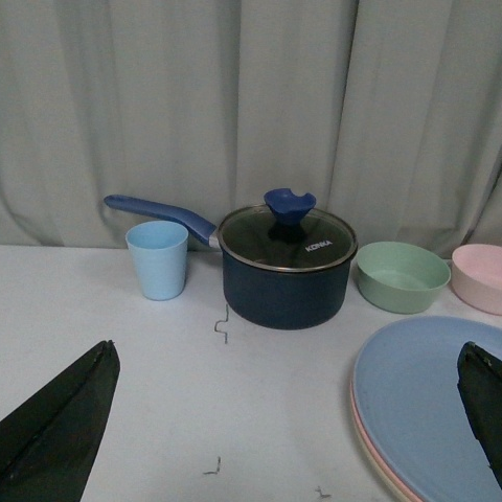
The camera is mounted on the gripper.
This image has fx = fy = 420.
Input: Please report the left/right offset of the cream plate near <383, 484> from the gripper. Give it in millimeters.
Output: right by 106
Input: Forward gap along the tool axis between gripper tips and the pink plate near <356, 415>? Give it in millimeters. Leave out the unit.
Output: 172
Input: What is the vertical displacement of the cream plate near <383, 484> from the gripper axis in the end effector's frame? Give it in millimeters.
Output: down by 257
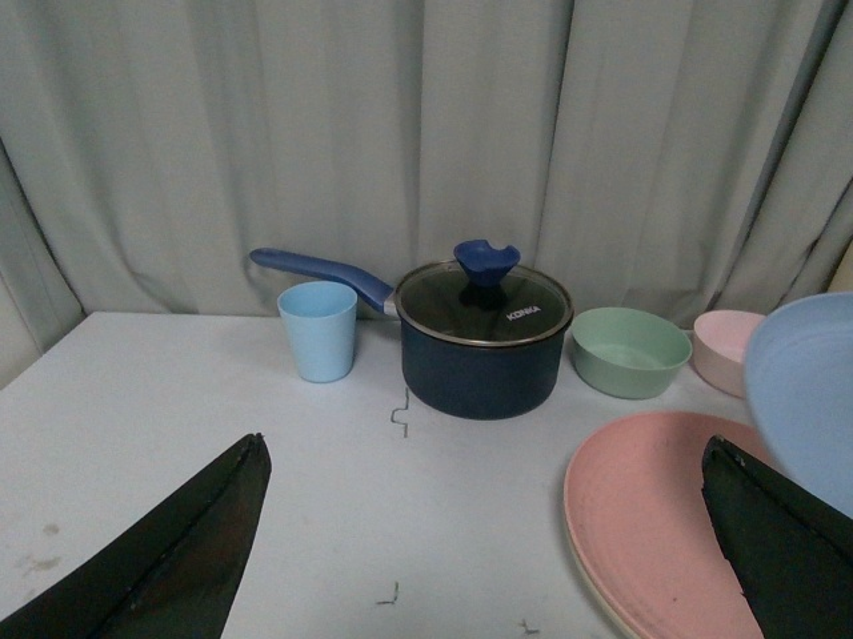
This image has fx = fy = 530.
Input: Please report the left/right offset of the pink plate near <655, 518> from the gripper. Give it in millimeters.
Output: right by 163
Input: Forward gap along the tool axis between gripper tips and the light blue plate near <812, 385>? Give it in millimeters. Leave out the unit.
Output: 197
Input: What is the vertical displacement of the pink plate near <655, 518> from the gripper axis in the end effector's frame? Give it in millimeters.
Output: down by 253
